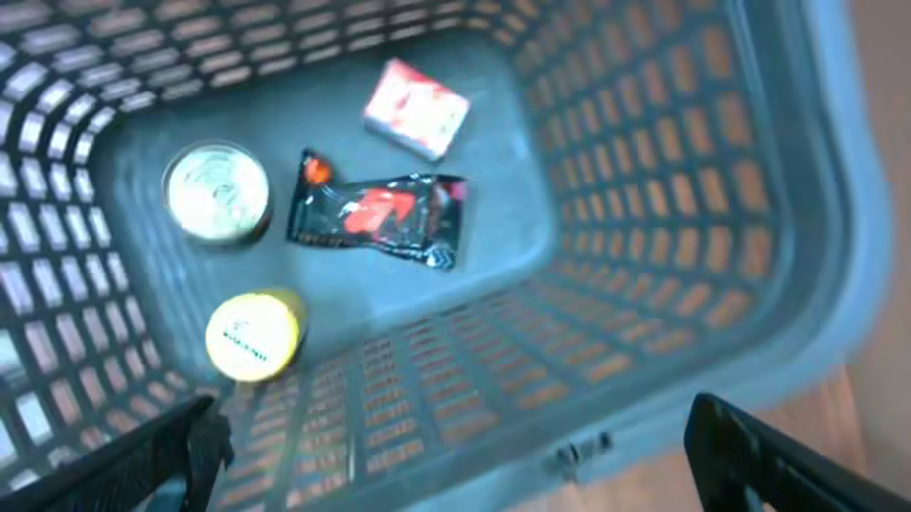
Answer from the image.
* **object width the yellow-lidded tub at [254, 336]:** 62 mm.
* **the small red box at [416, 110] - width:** 74 mm.
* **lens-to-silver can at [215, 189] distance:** 350 mm.
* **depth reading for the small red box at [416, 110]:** 375 mm.
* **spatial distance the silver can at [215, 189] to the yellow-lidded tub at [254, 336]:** 125 mm.
